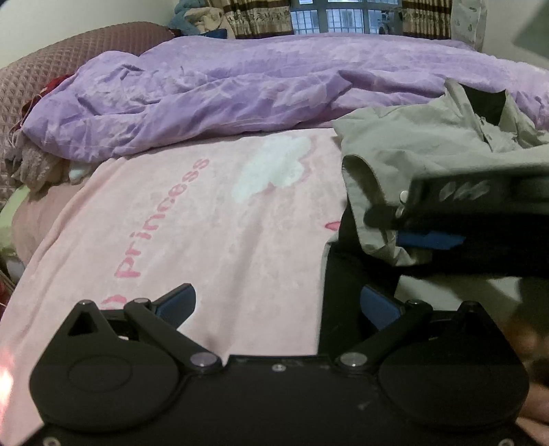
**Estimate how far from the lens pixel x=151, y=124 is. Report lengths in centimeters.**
~39.2 cm

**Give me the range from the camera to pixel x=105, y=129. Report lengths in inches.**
~16.4 in

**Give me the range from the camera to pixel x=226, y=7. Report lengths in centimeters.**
~149.3 cm

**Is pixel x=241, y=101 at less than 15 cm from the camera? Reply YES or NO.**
NO

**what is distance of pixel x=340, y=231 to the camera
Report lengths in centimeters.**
~20.6 cm

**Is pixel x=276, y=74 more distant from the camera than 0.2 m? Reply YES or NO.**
YES

